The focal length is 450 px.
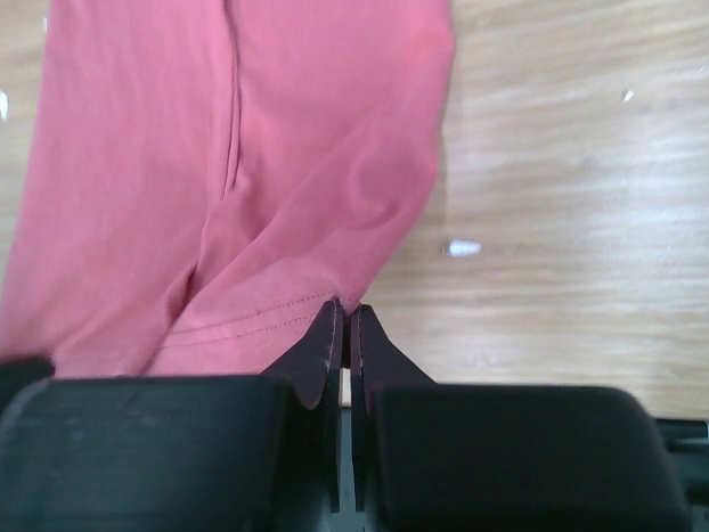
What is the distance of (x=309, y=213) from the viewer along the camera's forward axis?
9.33 inches

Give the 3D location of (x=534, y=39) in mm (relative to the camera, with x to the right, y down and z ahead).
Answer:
(86, -109, 212)

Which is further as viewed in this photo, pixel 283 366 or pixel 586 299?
pixel 586 299

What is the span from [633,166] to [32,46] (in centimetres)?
38.5

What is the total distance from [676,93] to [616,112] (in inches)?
0.96

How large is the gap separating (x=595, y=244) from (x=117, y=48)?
0.30 m

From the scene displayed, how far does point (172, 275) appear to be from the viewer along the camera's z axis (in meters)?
0.28

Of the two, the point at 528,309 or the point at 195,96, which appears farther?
the point at 195,96

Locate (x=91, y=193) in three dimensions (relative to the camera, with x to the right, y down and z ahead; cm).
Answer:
(-17.5, -4.9, 29.6)

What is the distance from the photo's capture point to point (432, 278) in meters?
0.25

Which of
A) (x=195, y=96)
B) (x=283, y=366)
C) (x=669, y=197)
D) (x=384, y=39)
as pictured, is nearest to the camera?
(x=283, y=366)

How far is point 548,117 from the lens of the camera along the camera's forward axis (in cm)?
21.6

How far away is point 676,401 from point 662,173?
0.11m

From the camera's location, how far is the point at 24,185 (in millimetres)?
312

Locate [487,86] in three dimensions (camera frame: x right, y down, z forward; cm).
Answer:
(6.7, -9.0, 22.2)

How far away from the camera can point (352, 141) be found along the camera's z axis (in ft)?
0.78

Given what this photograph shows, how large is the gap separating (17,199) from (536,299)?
374 mm

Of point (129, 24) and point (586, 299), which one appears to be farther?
point (129, 24)

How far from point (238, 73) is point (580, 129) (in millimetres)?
187

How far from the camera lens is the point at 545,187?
8.74 inches

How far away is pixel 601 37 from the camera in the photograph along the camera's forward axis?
203mm

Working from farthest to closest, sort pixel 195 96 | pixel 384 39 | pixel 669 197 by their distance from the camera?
pixel 195 96, pixel 384 39, pixel 669 197

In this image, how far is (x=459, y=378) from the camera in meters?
0.25
